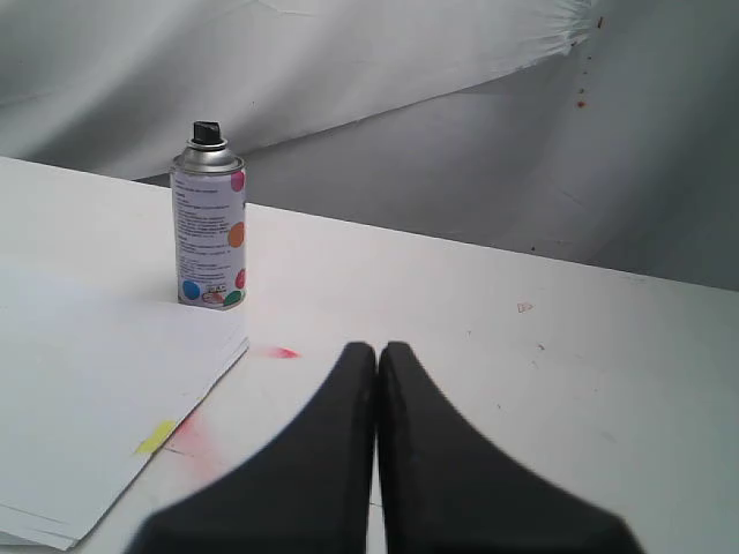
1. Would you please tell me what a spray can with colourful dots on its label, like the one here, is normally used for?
It is normally used for spraying its contents, such as paint, onto a surface.
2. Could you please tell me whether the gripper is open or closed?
The gripper looks closed, with its two dark fingertips almost touching.
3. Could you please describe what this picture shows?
A spray can and some white sheets sit on a white, paint-marked surface in front of a pale sheet-like backdrop, with dark gripper fingers at the bottom edge.
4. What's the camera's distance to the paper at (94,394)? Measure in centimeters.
39.8 cm
